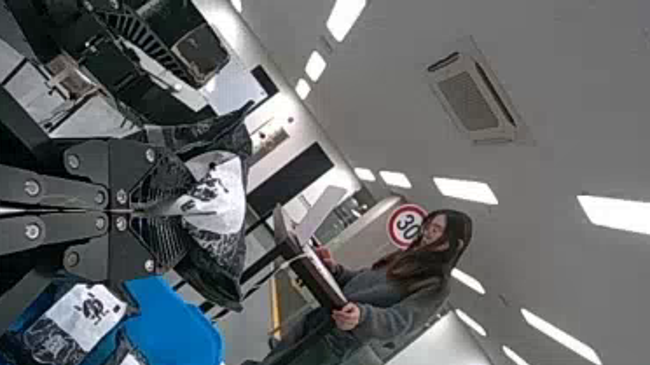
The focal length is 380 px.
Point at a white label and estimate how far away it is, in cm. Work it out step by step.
Position in the image: (86, 313)
Endpoints: (66, 333), (107, 292)
Apparent span = √((107 − 66)² + (333 − 292)²) = 58 px
Physical span ≈ 5.3 cm
Distance = focal length × physical span / apparent span = 380 × 5.3 / 58 = 34.7 cm
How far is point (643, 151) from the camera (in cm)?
215.6
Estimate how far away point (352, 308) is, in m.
1.264
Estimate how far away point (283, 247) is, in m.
1.279
